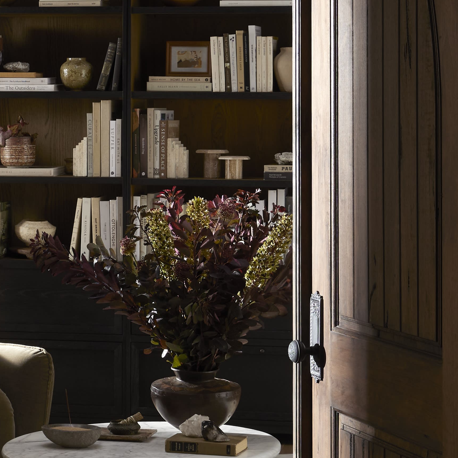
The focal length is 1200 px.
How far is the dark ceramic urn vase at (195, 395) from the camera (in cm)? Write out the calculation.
Endpoints: (150, 395), (240, 395)
Actual span ≈ 29.5 cm
Span in pixels = 240 - 150 = 90 px
Distance from the camera = focal length * actual span / span in pixels = 1200 * 29.5 / 90 = 393.3 cm
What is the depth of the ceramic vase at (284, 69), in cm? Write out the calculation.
Endpoints: (283, 47), (283, 91)
Actual span ≈ 21.0 cm
Span in pixels = 91 - 47 = 44 px
Distance from the camera = focal length * actual span / span in pixels = 1200 * 21.0 / 44 = 572.7 cm
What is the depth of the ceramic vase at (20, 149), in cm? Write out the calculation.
Endpoints: (0, 151), (35, 151)
Actual span ≈ 18.0 cm
Span in pixels = 35 - 0 = 35 px
Distance from the camera = focal length * actual span / span in pixels = 1200 * 18.0 / 35 = 617.1 cm
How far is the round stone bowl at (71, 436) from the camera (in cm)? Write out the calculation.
Endpoints: (42, 430), (100, 435)
Actual span ≈ 18.8 cm
Span in pixels = sqrt((100 - 42)^2 + (435 - 430)^2) = 58 px
Distance from the camera = focal length * actual span / span in pixels = 1200 * 18.8 / 58 = 389.0 cm
